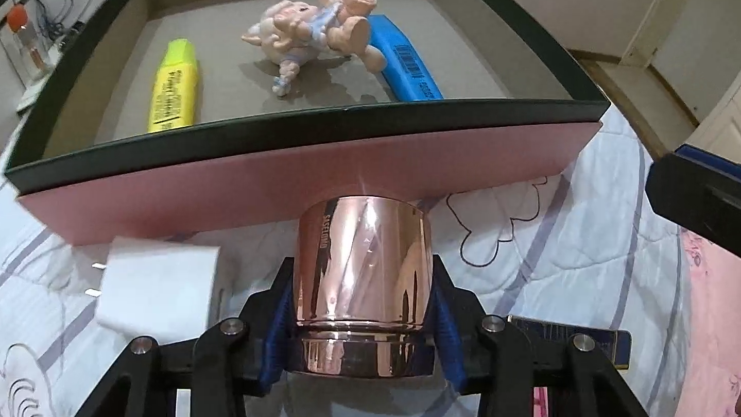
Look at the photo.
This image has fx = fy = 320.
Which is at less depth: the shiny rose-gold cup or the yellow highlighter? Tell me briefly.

Should be the shiny rose-gold cup.

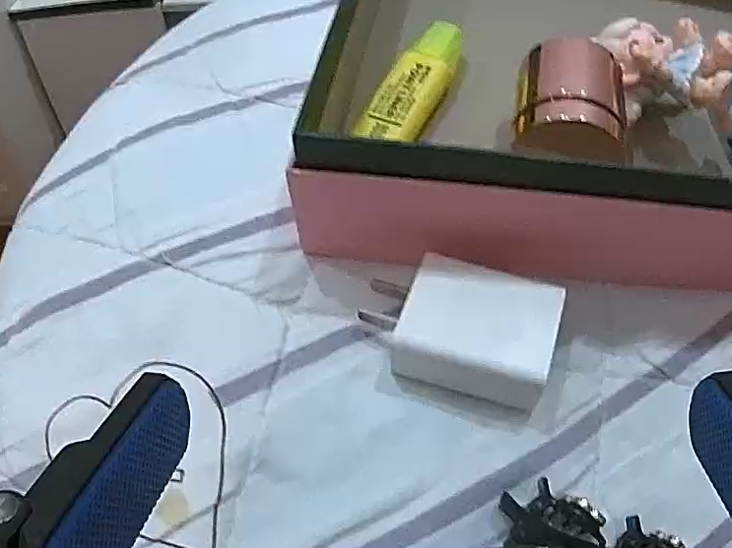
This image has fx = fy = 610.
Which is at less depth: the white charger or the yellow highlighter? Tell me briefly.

Should be the white charger.

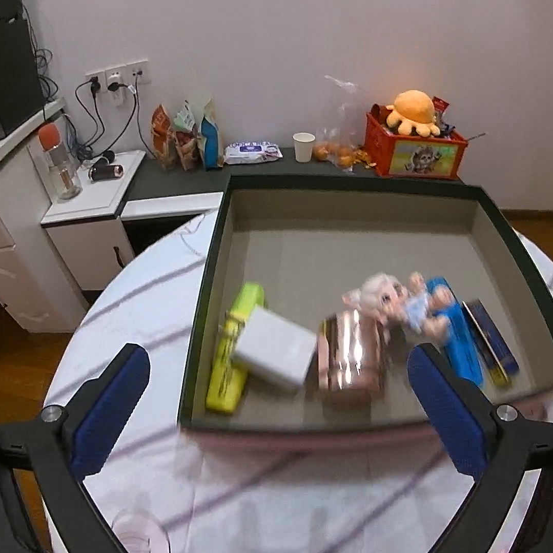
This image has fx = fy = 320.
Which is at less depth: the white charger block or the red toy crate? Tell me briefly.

Should be the white charger block.

